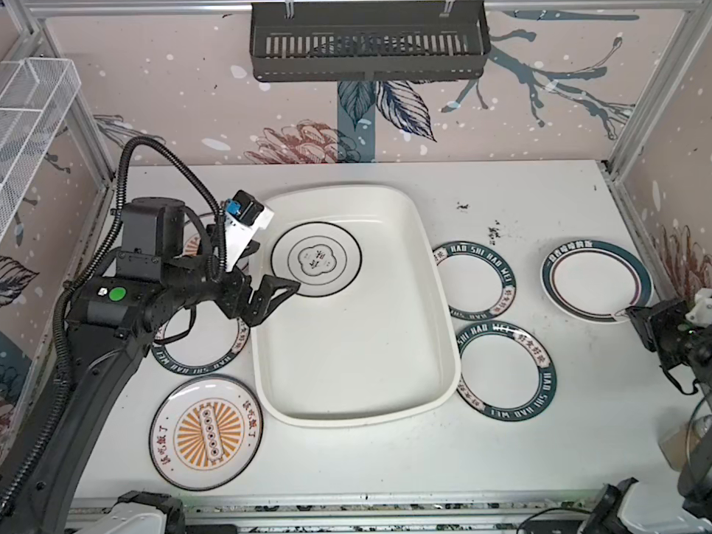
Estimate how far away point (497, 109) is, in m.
1.168
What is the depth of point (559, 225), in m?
1.135
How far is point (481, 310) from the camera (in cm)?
98.7
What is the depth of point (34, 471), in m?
0.412
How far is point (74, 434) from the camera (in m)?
0.441
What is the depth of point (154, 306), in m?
0.526
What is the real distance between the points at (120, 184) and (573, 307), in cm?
76.0
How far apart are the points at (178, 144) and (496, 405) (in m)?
0.860
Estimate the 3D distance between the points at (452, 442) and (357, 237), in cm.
42.7
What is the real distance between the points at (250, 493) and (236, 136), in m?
0.729
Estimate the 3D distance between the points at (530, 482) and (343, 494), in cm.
28.3
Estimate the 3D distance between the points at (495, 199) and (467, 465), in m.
0.571
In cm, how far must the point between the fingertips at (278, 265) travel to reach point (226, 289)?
10.5
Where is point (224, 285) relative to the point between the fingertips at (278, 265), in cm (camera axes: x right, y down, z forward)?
-5.5, 1.4, -9.5
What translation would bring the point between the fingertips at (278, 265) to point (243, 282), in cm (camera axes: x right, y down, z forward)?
-3.0, 1.0, -10.7
